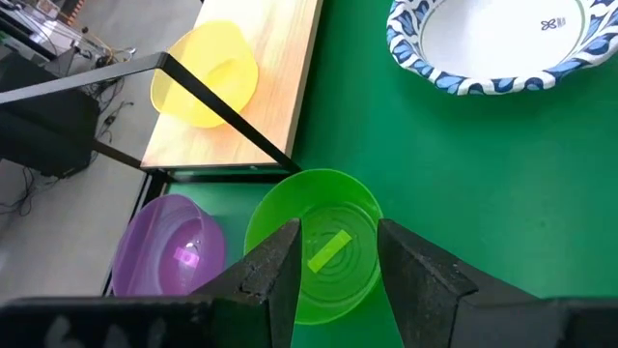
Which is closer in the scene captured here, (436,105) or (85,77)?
(85,77)

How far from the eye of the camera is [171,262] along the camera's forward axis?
34.6cm

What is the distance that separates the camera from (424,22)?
0.308m

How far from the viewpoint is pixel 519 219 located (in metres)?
0.226

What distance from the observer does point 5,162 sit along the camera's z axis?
2.377 metres

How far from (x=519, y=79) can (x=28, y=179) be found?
311.2cm

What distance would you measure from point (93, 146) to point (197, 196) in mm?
118

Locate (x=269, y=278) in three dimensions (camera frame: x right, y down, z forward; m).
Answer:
(-0.009, 0.021, 0.065)

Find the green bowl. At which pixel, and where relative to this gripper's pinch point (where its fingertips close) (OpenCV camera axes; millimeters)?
(319, 253), offset (-3, 49, 169)

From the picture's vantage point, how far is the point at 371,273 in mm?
253

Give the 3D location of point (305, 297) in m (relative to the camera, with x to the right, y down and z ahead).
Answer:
(-0.005, 0.103, 0.269)

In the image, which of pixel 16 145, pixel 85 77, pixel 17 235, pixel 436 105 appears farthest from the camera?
pixel 17 235

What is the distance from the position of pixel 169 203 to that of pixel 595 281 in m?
0.365

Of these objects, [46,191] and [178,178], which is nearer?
[178,178]

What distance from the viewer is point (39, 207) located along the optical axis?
2126 millimetres

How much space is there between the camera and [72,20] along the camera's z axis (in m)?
3.172

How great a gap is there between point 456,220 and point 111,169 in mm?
2177

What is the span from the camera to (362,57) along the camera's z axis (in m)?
0.347
